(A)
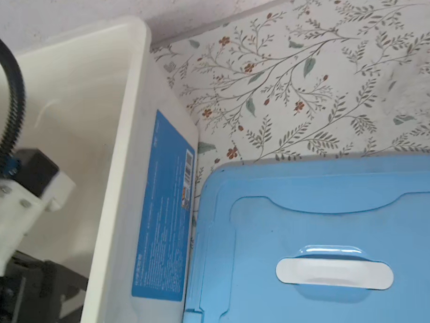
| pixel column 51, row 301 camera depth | 24.9 centimetres |
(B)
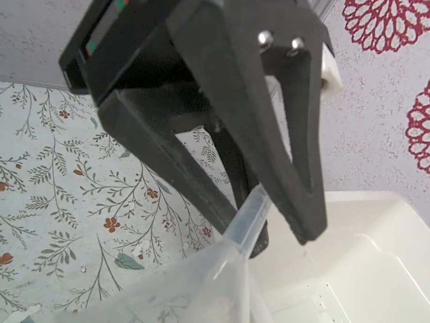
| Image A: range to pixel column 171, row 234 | 35.1 centimetres |
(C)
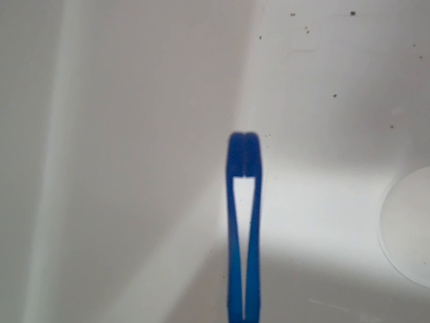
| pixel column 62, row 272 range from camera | 10.5 centimetres |
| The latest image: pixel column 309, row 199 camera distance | 18.4 centimetres |
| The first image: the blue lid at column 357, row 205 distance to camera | 32.6 centimetres |
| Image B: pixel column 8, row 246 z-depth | 31.5 centimetres |
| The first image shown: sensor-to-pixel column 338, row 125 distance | 38.7 centimetres |
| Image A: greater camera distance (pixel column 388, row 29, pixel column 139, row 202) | pixel column 388, row 29 |
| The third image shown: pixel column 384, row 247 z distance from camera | 16.3 centimetres |
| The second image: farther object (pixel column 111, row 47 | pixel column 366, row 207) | pixel column 366, row 207 |
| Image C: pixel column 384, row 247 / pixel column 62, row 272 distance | 15.4 centimetres |
